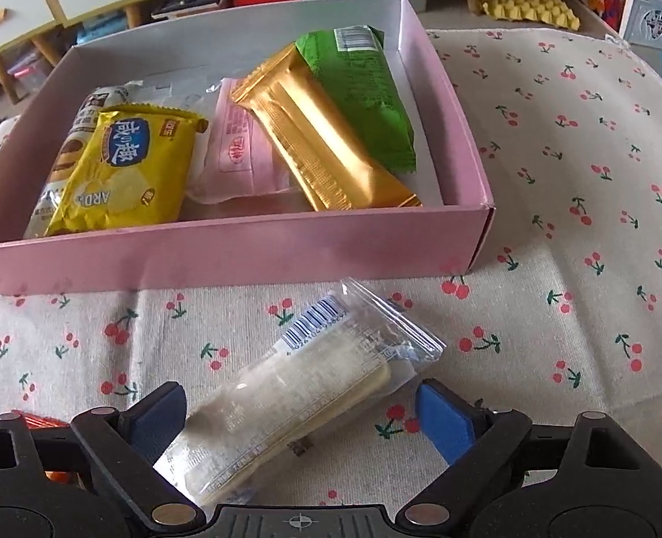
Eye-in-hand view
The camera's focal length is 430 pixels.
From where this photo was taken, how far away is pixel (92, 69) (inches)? 10.4 inches
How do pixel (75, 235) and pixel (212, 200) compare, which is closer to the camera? pixel (75, 235)
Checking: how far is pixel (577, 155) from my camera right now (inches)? 8.5 inches
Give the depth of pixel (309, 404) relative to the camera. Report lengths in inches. 5.4 inches
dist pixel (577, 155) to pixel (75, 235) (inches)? 10.2 inches
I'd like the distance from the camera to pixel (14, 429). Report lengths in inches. 2.7 inches
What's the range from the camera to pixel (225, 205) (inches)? 7.7 inches
